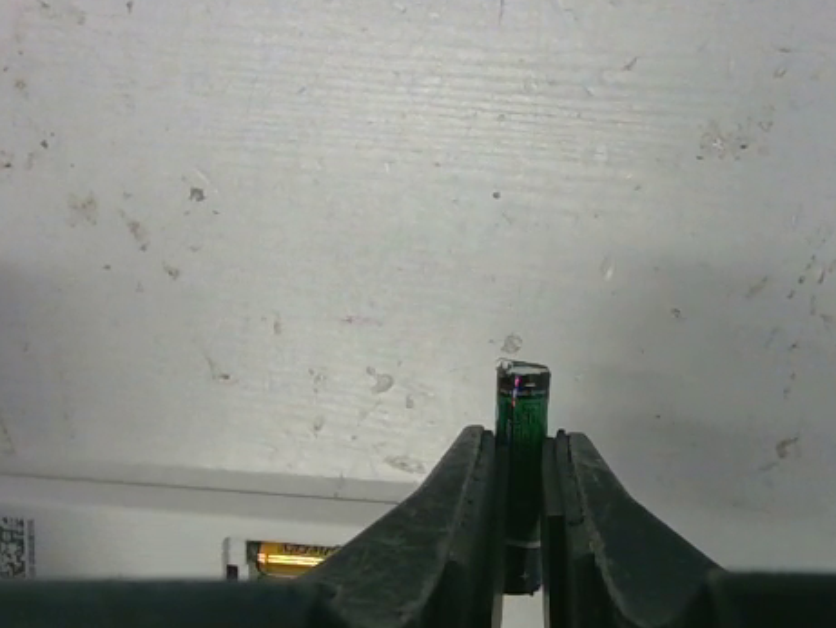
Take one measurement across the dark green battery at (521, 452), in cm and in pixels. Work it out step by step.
Physical size ≈ 4.3 cm
Opposite edges: (517, 592), (524, 362)
Size in the image = √((524 - 517)² + (592 - 362)²) = 230 px
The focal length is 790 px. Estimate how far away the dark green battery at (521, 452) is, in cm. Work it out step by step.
Depth = focal length × physical size / size in the image = 790 × 4.3 / 230 = 14.8 cm
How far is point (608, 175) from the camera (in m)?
0.202
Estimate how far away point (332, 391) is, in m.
0.217
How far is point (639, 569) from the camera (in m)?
0.081
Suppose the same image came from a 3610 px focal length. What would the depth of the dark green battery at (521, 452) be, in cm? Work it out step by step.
Depth = focal length × physical size / size in the image = 3610 × 4.3 / 230 = 67.5 cm
